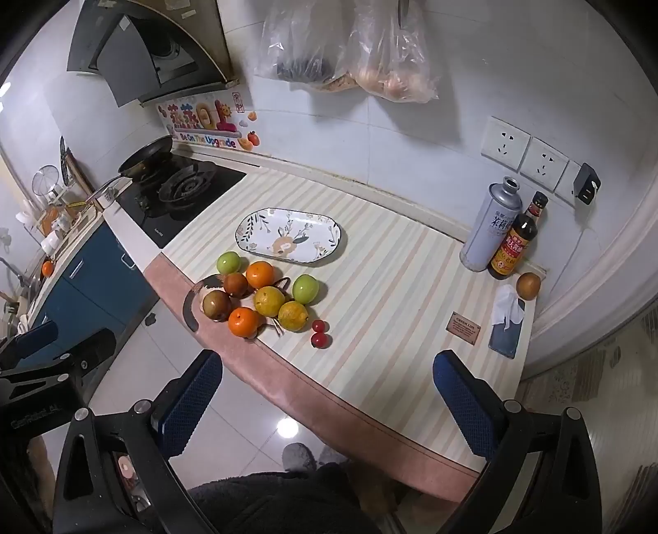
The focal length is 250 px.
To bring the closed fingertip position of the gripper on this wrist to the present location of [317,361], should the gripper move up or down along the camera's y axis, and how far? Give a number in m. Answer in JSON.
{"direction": "down", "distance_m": 0.119}

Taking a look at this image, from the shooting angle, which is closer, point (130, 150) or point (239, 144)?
point (239, 144)

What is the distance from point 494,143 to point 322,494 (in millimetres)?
713

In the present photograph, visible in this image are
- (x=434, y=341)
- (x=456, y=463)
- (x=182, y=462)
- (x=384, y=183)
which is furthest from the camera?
(x=182, y=462)

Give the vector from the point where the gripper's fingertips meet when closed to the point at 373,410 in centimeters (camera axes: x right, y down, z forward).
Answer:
(8.2, 19.8, 27.6)

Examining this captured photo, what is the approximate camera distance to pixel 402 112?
43.7 cm

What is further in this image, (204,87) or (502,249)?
(204,87)

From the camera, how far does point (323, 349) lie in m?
0.48

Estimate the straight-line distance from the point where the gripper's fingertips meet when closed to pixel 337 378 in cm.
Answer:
34.8

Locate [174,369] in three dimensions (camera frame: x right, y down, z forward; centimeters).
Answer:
(-89.4, 52.9, 123.4)

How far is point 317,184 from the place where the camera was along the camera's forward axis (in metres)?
0.76

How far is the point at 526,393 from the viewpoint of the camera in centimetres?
48.4

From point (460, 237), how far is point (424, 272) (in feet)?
0.52

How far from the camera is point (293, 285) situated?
0.52 metres

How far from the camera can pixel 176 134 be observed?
1028mm

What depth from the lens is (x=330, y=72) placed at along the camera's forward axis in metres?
0.38

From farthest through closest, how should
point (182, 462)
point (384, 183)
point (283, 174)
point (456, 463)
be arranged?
point (182, 462), point (283, 174), point (384, 183), point (456, 463)

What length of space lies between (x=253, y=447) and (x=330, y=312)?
96.0 cm

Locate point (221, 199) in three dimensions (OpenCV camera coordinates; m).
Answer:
(-0.349, -0.264, 0.764)

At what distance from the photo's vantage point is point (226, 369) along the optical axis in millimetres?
1227

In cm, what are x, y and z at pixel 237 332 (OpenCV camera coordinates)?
(-17.7, 10.5, 47.5)

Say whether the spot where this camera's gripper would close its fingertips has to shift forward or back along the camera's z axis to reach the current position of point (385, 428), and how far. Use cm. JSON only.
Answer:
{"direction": "forward", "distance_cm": 25.7}

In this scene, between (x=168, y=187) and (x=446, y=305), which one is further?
(x=168, y=187)

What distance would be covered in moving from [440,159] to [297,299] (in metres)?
0.43

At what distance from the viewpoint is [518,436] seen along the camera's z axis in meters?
0.05

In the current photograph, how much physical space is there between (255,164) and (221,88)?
352 millimetres

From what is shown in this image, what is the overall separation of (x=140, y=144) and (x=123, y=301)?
94.5 cm
